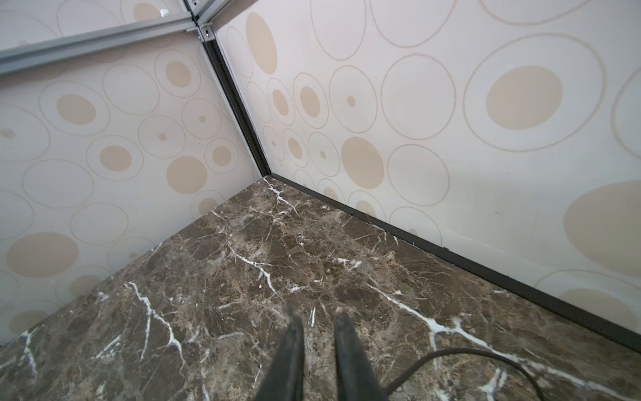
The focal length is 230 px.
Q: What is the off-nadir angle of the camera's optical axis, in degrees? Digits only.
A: 56
